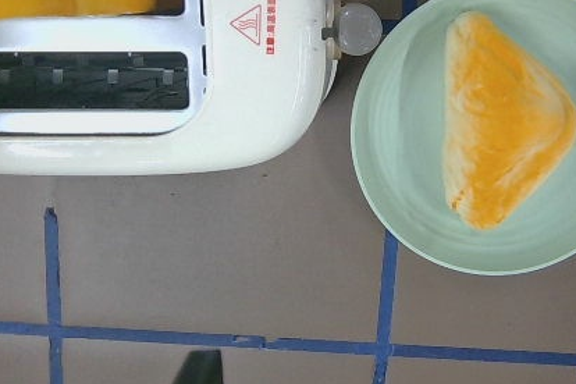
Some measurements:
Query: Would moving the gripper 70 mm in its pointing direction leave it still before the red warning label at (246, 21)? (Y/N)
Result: Y.
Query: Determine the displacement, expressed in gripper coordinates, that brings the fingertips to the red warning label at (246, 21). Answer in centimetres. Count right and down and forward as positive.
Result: -5.7, -9.2, 13.0
